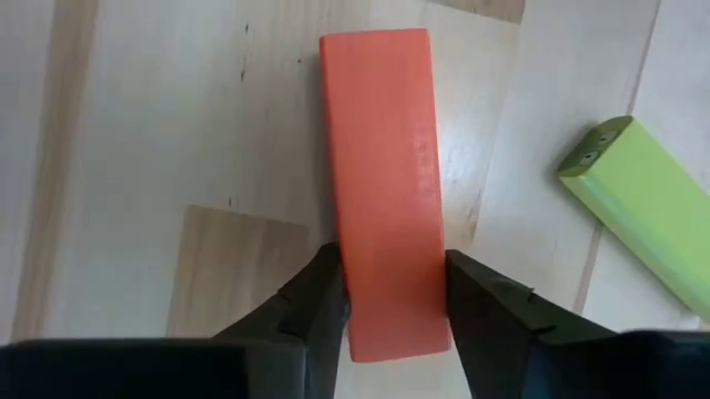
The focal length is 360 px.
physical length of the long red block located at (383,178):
8.6 centimeters
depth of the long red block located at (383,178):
9.3 centimeters
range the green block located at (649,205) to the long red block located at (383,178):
7.8 centimeters
